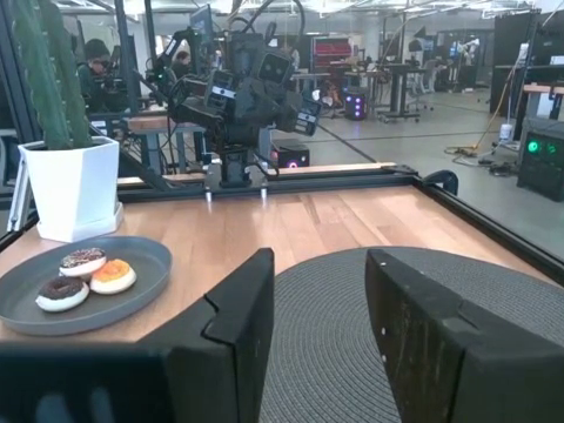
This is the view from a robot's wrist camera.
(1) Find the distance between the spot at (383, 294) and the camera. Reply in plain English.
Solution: 3.6 inches from the camera.
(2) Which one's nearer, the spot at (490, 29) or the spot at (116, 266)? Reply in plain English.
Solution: Going with the spot at (116, 266).
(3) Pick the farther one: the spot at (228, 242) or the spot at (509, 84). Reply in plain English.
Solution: I'd go with the spot at (509, 84).
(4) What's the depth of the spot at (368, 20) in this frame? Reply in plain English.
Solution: The camera is 158.2 inches from the spot at (368, 20).
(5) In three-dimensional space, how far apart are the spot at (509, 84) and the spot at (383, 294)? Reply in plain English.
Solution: roughly 171.7 inches
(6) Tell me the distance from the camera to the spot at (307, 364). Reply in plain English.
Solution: Looks like 12.9 inches.
